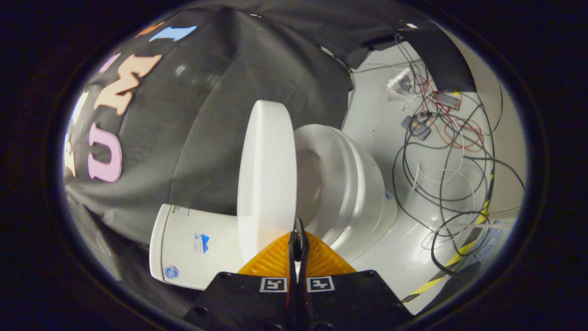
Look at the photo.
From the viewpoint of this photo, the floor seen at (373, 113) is 624 mm away.
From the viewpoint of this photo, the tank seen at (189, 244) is 314 mm away.
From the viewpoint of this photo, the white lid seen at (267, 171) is 130 mm away.
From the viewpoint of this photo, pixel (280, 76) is 623 mm away.
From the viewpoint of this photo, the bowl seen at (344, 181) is 200 mm away.
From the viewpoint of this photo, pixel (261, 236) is 124 mm away.
